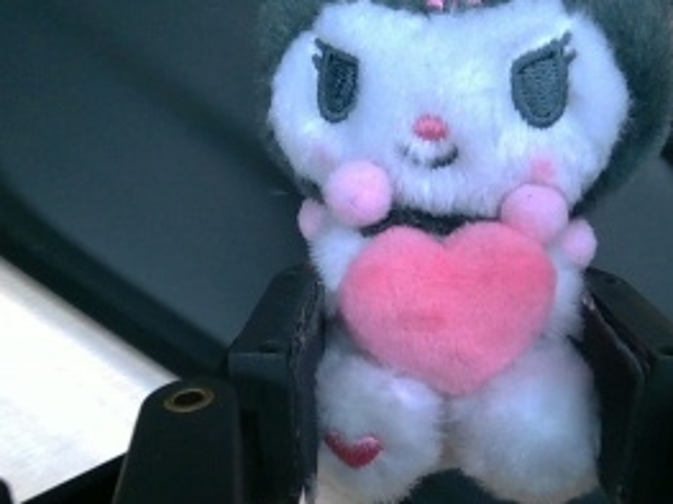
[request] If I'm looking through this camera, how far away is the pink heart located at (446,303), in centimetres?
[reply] About 6.6 cm.
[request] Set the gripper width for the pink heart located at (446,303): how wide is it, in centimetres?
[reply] My estimate is 2.4 cm.
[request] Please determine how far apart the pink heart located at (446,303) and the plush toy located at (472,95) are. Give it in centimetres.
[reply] I'd say 2.5 cm.
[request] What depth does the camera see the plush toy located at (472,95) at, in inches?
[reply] Depth: 2.6 in.
